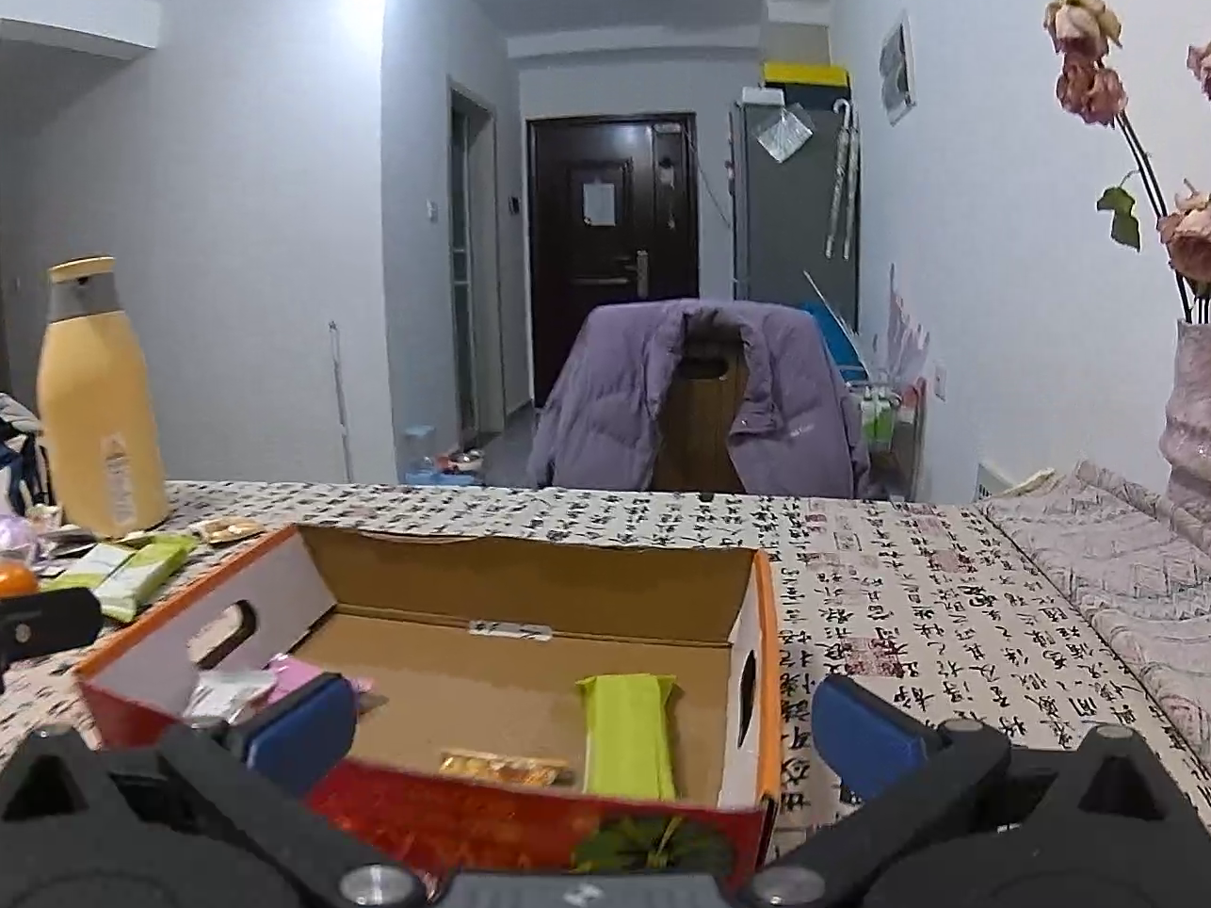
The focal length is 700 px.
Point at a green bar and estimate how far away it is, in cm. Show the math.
Location: (628, 736)
Edge pixels: (585, 739), (671, 737)
Size in the image = sqrt((671 - 585)^2 + (739 - 737)^2) = 86 px
True size ≈ 4.3 cm
Distance = focal length * true size / size in the image = 700 * 4.3 / 86 = 35.0 cm
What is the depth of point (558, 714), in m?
0.39
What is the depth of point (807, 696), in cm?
39.4
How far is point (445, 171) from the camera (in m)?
3.29
